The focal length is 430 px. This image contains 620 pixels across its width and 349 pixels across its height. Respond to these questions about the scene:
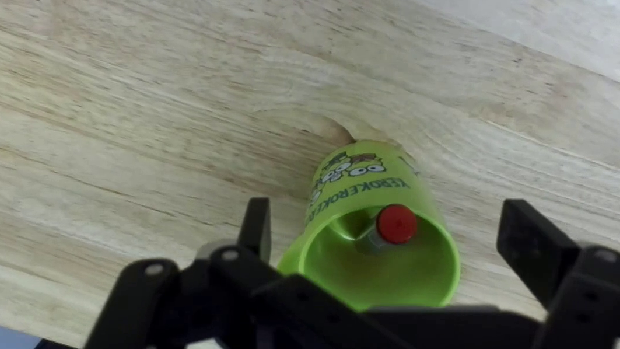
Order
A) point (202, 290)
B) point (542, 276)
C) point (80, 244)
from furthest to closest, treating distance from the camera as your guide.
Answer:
point (80, 244) > point (542, 276) > point (202, 290)

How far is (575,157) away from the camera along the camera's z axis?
29.7cm

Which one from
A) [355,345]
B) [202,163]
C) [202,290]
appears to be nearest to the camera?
[355,345]

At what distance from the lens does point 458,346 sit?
0.284 feet

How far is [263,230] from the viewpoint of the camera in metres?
0.133

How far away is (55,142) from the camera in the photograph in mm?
314

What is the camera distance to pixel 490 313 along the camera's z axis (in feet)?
0.317

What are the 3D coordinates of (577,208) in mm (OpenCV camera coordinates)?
(193, 24, 311)

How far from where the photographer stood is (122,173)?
32.1 centimetres

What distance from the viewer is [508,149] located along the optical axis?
29.7 centimetres

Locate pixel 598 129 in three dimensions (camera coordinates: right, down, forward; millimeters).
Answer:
(193, -30, 288)

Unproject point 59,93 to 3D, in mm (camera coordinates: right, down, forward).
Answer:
(-176, -57, 298)

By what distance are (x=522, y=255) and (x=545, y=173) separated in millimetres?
186

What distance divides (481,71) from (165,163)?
22.9 cm

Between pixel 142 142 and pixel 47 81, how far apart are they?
0.075 meters

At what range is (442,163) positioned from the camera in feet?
0.997

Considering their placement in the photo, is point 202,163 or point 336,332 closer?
point 336,332

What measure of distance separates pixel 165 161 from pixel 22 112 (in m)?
0.107

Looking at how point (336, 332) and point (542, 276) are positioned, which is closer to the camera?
point (336, 332)

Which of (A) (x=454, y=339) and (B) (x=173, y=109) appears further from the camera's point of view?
(B) (x=173, y=109)

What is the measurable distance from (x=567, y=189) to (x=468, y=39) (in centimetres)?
13.2

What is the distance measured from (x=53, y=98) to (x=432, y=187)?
0.278 meters

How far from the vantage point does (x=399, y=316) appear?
0.096 meters
